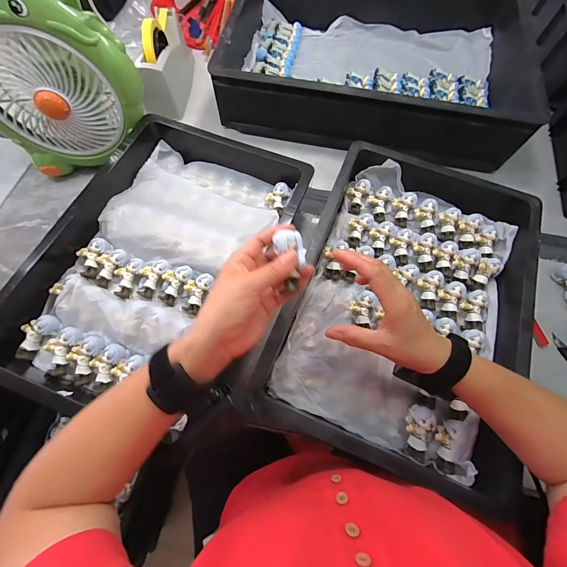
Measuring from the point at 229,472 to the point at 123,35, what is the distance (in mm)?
947

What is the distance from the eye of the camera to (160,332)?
0.380 meters

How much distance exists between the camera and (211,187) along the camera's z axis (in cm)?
49.9

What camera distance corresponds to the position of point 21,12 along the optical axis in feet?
1.089

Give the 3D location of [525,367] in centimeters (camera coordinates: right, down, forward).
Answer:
(30.0, 10.4, 34.6)

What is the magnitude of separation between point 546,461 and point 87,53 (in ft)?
2.318

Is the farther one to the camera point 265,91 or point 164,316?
point 265,91

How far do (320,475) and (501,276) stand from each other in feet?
1.266

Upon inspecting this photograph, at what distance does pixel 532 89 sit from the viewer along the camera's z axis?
468mm

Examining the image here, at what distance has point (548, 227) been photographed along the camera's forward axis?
0.520m

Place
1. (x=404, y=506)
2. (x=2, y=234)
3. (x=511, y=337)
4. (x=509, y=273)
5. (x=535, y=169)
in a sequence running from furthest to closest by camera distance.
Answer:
(x=535, y=169), (x=2, y=234), (x=509, y=273), (x=511, y=337), (x=404, y=506)

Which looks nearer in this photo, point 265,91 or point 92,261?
point 92,261

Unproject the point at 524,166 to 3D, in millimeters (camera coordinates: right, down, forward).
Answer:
(472, -228, 546)

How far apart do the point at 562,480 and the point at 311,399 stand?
0.252 meters

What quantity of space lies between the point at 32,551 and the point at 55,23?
0.550 meters

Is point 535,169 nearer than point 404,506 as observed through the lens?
No

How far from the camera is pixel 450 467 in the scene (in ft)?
1.103

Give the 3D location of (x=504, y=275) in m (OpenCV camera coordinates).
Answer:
(0.333, -0.011, 0.420)

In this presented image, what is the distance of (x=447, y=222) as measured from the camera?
46.5 centimetres

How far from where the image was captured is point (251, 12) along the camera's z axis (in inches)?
23.96

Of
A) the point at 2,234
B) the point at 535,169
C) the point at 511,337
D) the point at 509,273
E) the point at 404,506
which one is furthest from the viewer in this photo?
the point at 535,169

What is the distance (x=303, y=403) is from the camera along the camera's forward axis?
0.375m

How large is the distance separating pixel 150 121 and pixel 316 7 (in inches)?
20.02
